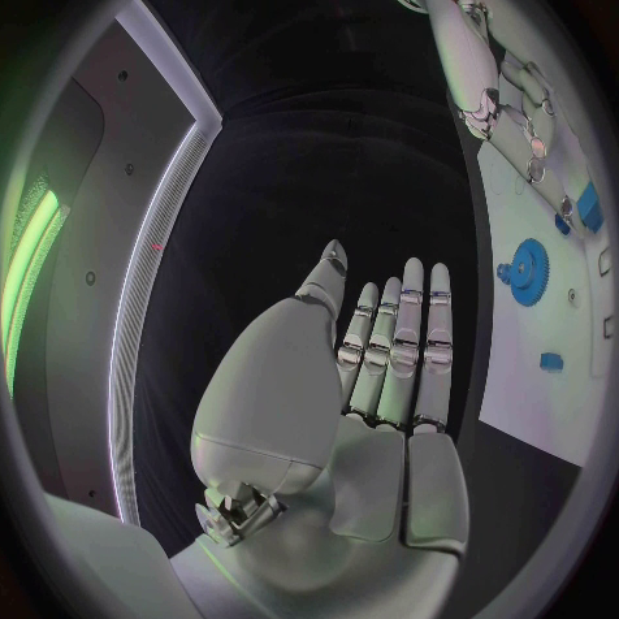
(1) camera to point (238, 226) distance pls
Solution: 78.9 centimeters
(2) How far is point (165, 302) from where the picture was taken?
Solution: 85.0 centimeters
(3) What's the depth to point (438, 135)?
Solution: 59.8 centimeters
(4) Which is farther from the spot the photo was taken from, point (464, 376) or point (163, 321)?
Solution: point (163, 321)
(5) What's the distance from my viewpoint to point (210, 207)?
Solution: 88.7 centimeters
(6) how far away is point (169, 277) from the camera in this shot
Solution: 87.6 centimeters
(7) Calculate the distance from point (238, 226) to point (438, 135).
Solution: 108.2 centimeters
